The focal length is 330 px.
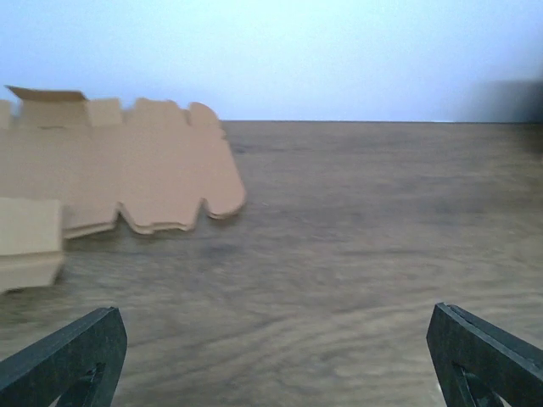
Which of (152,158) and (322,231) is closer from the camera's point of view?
(322,231)

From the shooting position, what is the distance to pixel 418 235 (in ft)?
1.273

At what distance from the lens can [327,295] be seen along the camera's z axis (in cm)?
31.2

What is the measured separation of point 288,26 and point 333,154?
0.660 ft

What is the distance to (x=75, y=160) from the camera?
1.351 feet

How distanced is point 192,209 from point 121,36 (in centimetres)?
28.1

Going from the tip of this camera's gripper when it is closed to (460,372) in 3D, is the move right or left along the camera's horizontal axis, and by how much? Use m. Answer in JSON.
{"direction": "right", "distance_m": 0.047}

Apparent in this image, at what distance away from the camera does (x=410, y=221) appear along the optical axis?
0.405m

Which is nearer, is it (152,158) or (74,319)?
(74,319)

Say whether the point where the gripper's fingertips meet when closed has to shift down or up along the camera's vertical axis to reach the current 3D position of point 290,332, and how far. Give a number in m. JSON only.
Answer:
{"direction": "down", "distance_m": 0.072}

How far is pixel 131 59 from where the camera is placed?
479mm

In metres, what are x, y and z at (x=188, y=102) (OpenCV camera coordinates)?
(-0.140, -0.169, 0.539)

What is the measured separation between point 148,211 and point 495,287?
0.372 metres

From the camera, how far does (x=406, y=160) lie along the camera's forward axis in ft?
1.689

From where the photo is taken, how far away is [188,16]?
0.456 m

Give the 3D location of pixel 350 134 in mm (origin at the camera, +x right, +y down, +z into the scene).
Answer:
(128, -121, 560)

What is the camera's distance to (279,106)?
22.66 inches

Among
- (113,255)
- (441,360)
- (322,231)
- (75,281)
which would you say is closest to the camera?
(441,360)

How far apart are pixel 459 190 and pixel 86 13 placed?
56.0cm

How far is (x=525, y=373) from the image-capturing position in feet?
0.205

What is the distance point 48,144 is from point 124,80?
14.5 centimetres

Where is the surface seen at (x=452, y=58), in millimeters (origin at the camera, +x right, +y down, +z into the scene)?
(311, -260, 575)

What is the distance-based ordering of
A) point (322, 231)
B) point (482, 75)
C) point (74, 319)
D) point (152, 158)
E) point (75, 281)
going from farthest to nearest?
point (482, 75) > point (152, 158) > point (322, 231) > point (75, 281) > point (74, 319)

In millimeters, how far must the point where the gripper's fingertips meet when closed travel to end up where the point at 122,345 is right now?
49

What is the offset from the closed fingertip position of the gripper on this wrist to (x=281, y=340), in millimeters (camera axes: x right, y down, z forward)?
(5, 76, 179)

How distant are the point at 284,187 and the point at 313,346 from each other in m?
0.211

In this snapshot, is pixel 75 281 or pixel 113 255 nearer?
pixel 75 281
